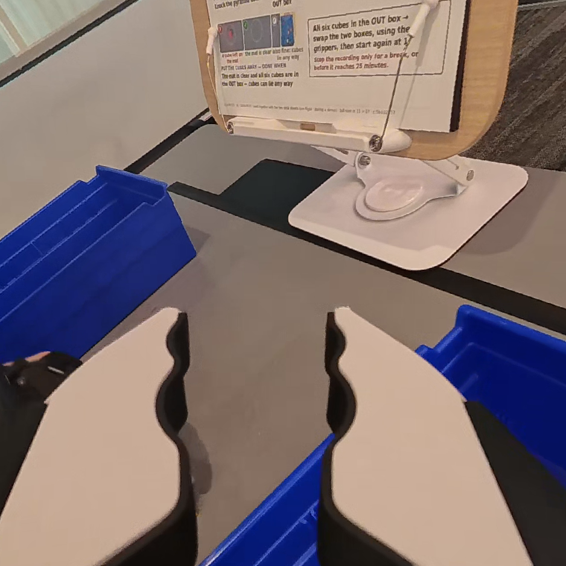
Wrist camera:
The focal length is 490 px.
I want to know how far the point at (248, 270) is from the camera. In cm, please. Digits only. 57.0
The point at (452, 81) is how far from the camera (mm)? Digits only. 331
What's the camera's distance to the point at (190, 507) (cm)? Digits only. 7.1
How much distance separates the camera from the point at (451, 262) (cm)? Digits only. 45.7
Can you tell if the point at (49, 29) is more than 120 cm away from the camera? Yes.
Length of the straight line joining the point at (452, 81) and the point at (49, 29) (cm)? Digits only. 305.7
